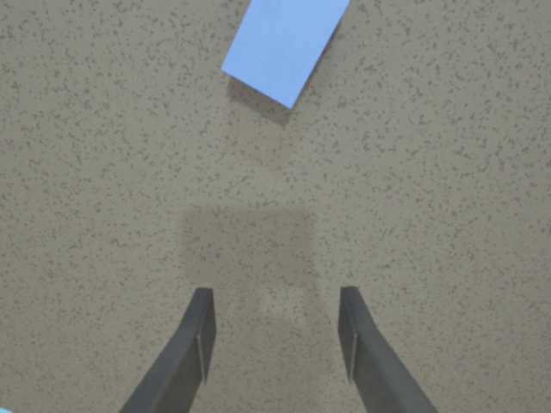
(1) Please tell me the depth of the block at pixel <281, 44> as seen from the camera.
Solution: 7.5 inches
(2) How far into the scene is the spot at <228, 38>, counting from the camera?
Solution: 9.2 inches
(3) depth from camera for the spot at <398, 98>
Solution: 9.7 inches
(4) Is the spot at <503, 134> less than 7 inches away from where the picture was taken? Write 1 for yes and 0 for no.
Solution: 0
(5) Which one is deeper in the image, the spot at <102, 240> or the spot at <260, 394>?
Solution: the spot at <260, 394>
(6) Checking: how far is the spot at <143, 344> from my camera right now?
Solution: 13.4 inches
